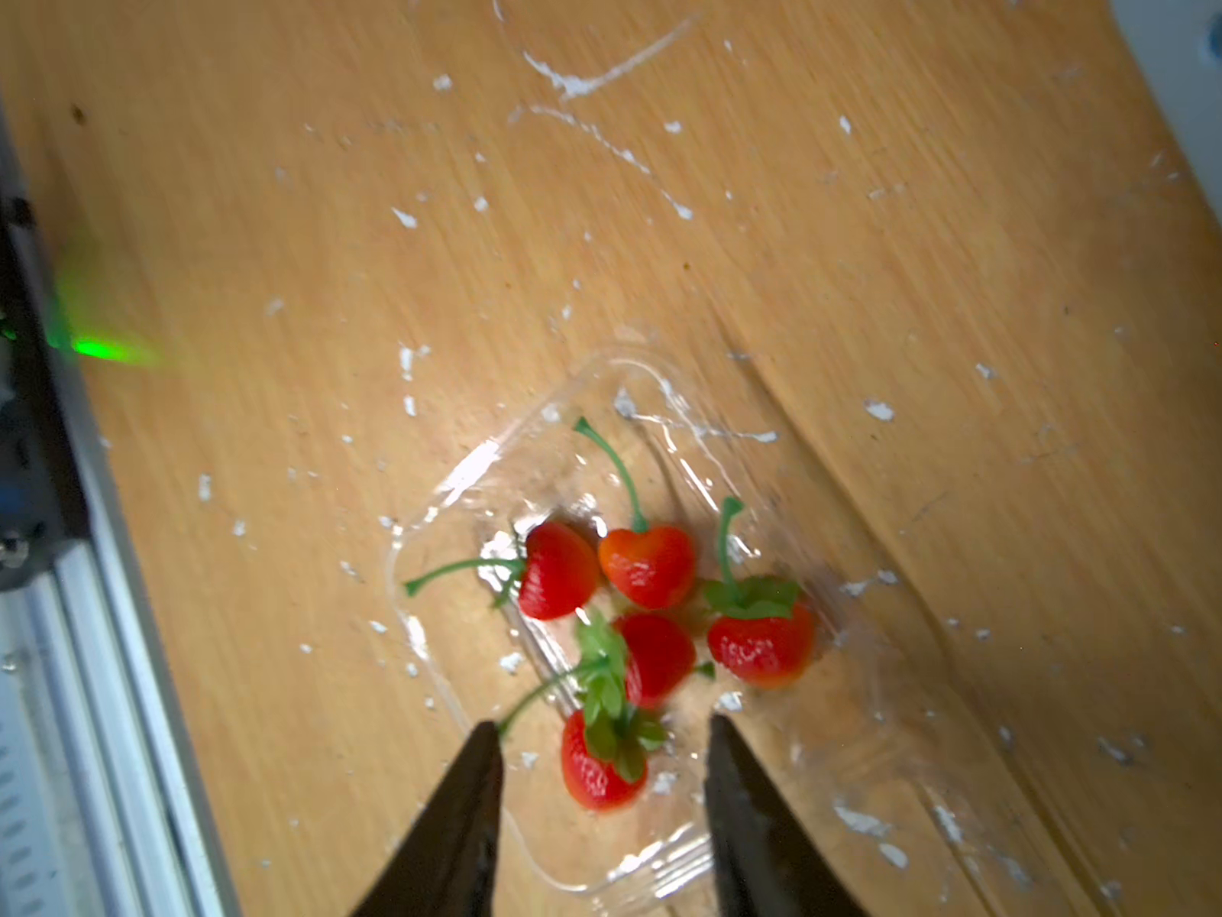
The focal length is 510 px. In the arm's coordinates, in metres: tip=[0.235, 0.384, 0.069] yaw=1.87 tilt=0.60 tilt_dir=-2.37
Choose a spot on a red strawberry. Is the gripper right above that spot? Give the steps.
Red strawberry: at (659, 644)
Going straight down, the gripper lands at: (641, 662)
Gap right in the image ≈ 0.004 m
Gap up in the image ≈ 0.004 m
Image right, in the arm's axes = (cos(yaw), sin(yaw)) = (cos(1.87), sin(1.87)) = (-0.295, 0.956)
Image up, in the arm's axes = (-sin(yaw), cos(yaw)) = (-0.956, -0.295)
Move = gap right * image right + gap up * image up = 0.004 * (-0.295, 0.956) + 0.004 * (-0.956, -0.295) = (-0.005, 0.003) m
Target = tip + move = (0.235, 0.384) + (-0.005, 0.003) = (0.230, 0.387) m
Distance to move = sqrt((-0.005)^2 + 0.003^2) = 0.006 m
Lined up (within 0.02 m)? 0.006 < 0.02, so yes
